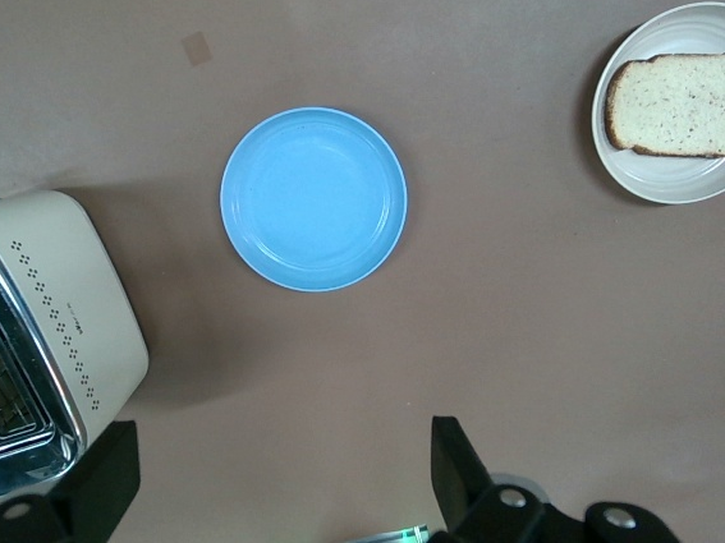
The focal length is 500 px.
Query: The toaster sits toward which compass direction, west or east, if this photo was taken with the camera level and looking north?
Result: West.
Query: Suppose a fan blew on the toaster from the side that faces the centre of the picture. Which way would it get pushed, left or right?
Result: Left.
